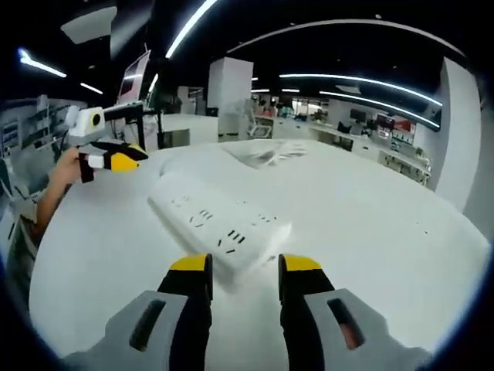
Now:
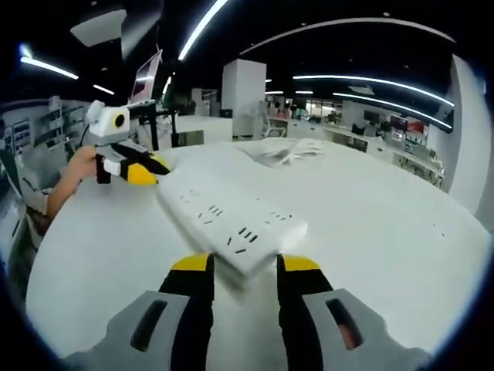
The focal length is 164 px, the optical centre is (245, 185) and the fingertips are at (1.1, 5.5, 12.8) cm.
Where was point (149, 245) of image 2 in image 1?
[143, 248]
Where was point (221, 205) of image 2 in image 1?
[211, 210]
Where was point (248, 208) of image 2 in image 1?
[236, 211]
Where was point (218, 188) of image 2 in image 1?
[207, 193]
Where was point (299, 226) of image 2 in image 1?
[283, 227]
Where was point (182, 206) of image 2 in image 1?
[174, 210]
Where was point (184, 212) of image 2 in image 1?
[176, 215]
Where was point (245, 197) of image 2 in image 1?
[232, 201]
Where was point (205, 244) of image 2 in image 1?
[197, 246]
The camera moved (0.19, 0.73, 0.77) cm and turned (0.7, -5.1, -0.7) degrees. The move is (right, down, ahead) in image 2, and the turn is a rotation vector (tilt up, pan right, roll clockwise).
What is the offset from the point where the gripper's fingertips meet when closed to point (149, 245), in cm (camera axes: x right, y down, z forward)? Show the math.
Match in image 1: (143, 248)
Lens distortion: too large to triangulate
Estimated depth ≈ 13.6 cm
Right of the camera ≈ -9.7 cm
Down from the camera ≈ 6.0 cm
Offset = (right, down, depth) − fingertips = (-9.7, 6.0, 13.6) − (1.1, 5.5, 12.8) = (-10.8, 0.5, 0.8) cm
Between the fingers? no
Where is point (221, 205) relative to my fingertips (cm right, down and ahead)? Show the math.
Match in image 1: (211, 210)
Lens distortion: small
Without the rotation = (211, 210) rotated by (-0.7, 5.1, 0.7) degrees = (226, 211)
Parallax in y = 211 − 205 = 6 px, too small to triangulate
Estimated depth ≈ 15.9 cm
Right of the camera = (x − centre x) × depth ÷ focal length = (221 − 245) × 15.9 ÷ 164 = -2.3 cm
Down from the camera = (y − centre y) × depth ÷ focal length = (205 − 185) × 15.9 ÷ 164 = 1.9 cm
Offset = (right, down, depth) − fingertips = (-2.3, 1.9, 15.9) − (1.1, 5.5, 12.8) = (-3.4, -3.6, 3.1) cm
Between the fingers? no
